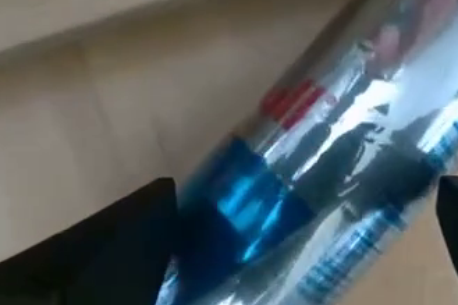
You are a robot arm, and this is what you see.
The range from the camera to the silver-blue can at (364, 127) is 103 mm.
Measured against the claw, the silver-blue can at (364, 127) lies right.
